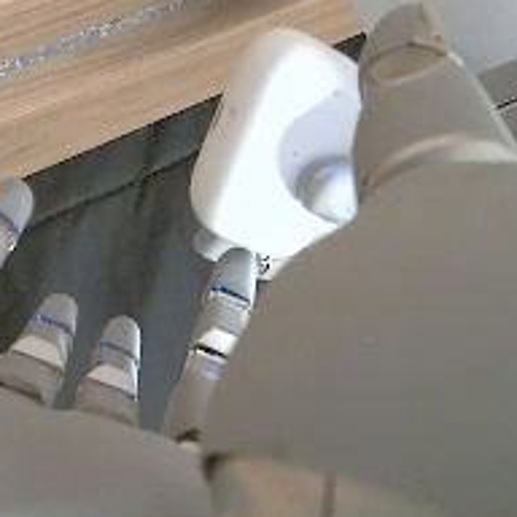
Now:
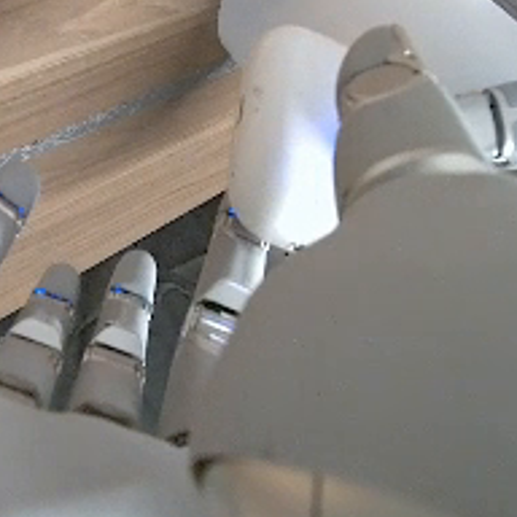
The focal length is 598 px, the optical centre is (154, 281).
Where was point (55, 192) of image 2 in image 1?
[129, 59]
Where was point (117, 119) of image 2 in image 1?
out of view
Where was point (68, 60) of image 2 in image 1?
out of view
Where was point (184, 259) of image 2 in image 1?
hidden
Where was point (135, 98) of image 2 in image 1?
out of view
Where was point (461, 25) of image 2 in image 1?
out of view
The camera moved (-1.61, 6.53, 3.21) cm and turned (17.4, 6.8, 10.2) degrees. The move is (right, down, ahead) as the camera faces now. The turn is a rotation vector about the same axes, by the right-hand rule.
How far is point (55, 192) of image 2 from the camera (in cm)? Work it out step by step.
Same point in image 1: (129, 59)
Lens distortion: small, but non-square pixels can throw off triangulation
Depth: about 50.2 cm
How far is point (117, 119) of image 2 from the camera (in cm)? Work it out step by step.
Same point in image 1: out of view, so can't triangulate
Depth: about 47.8 cm
